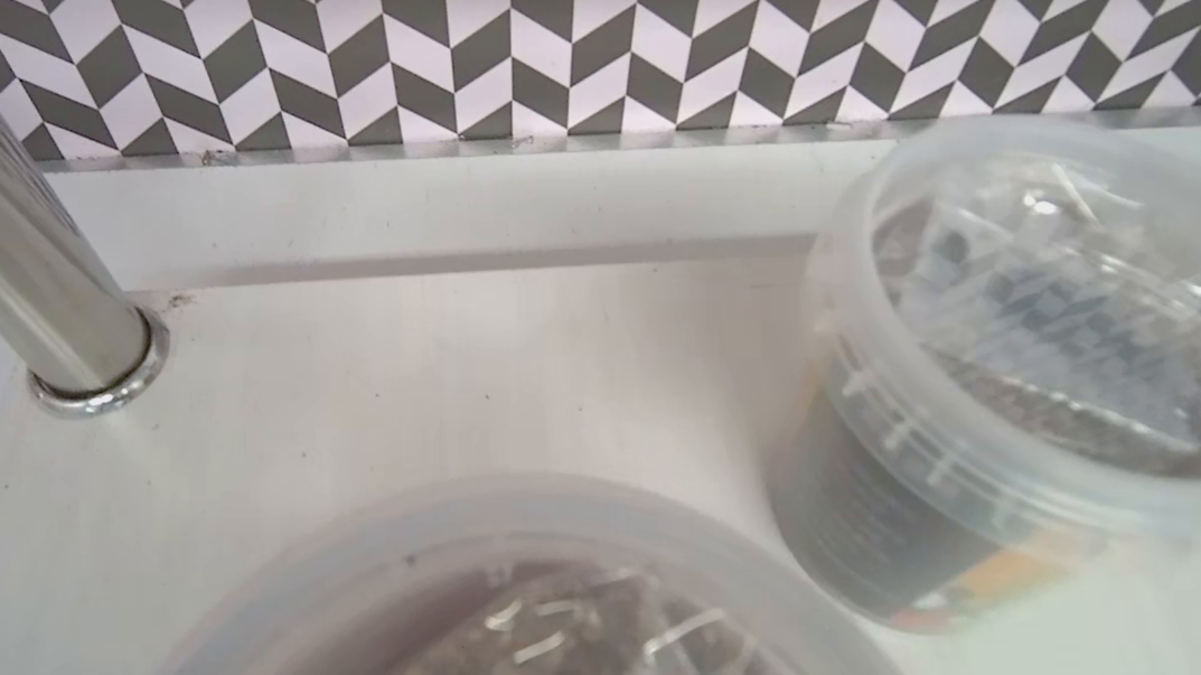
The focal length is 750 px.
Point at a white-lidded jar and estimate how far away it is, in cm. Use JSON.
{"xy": [1084, 347], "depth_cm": 11.7}
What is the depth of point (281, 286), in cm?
19.4
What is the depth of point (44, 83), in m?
0.311
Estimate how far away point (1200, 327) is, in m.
0.115
